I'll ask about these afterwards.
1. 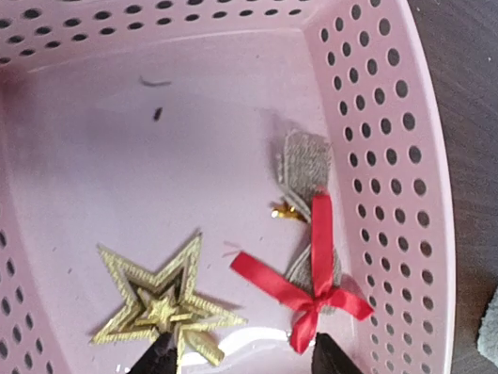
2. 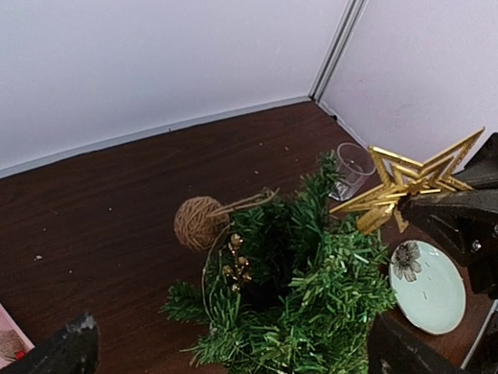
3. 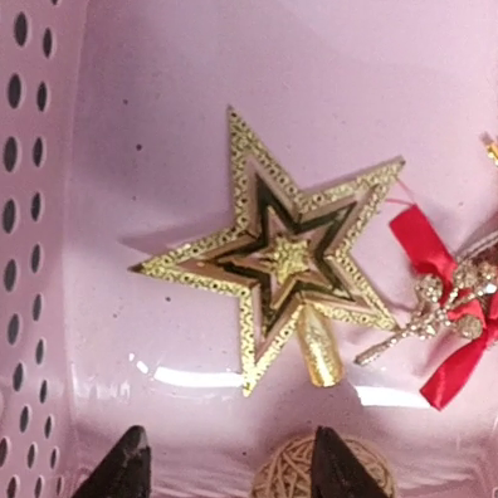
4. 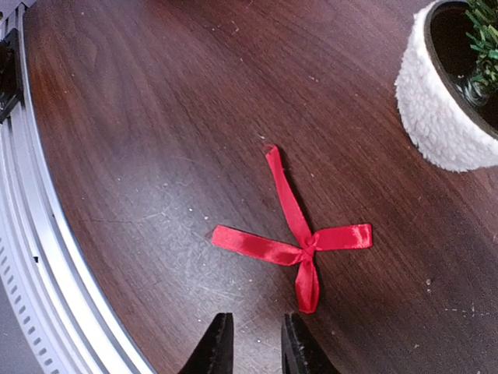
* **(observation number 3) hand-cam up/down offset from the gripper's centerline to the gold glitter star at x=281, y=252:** Up by 25 mm
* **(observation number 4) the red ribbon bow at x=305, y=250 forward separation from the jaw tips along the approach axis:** 57 mm
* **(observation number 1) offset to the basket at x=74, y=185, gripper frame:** Left by 91 mm, up by 24 mm and forward by 75 mm
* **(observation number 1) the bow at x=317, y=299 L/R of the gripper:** Right
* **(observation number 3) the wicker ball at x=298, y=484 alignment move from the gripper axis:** Right by 22 mm and down by 40 mm
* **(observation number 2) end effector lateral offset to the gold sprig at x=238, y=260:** Right by 4 mm
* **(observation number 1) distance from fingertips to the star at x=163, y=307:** 86 mm
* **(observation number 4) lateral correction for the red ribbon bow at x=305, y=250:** Right
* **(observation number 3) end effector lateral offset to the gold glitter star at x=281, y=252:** Right by 15 mm
